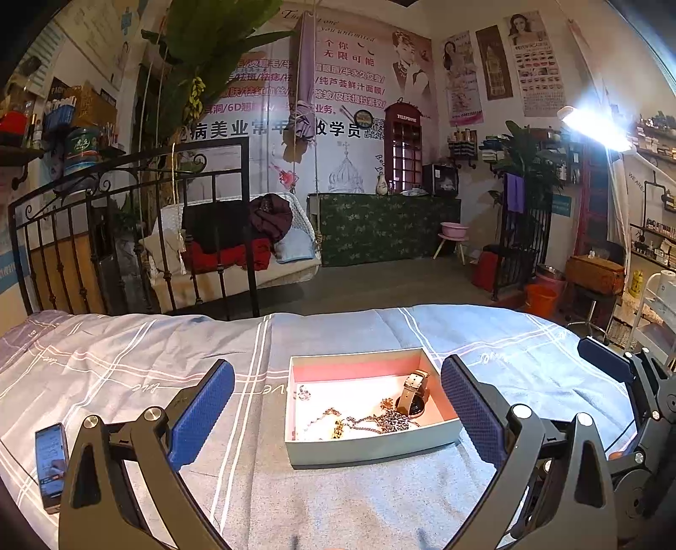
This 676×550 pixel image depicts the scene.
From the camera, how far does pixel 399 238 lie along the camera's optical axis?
2.79 metres

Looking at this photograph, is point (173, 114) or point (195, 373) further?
point (173, 114)

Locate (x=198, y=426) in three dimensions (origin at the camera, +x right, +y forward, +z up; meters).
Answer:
(-0.050, 0.074, -0.051)

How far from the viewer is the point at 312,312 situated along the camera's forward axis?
5.667 feet

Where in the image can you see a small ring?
(303, 394)

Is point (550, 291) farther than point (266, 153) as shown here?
No

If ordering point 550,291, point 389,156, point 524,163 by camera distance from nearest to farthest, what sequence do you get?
point 550,291
point 524,163
point 389,156

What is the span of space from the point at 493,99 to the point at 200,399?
11.822 ft

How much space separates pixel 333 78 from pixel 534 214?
270.2cm

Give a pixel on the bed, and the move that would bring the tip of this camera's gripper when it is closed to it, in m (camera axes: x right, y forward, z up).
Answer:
[127, 360], offset (-0.423, 0.247, -0.116)

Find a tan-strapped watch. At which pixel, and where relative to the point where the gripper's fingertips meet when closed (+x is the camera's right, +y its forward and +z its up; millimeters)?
(412,391), offset (91, 157, -95)

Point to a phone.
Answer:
[52,466]

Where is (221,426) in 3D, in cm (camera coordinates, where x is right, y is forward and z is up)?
(-15.6, 28.4, -18.9)

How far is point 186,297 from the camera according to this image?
1.29m

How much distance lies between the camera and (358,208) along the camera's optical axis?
2543 millimetres

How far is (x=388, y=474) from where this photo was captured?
8.56 inches

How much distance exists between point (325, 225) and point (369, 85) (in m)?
1.97

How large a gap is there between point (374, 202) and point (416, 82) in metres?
2.12

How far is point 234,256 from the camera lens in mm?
1463

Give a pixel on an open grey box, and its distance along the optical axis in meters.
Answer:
(372,449), 0.231 meters

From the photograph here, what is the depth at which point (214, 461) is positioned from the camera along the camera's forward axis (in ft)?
0.75

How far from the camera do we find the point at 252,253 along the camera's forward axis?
966 millimetres
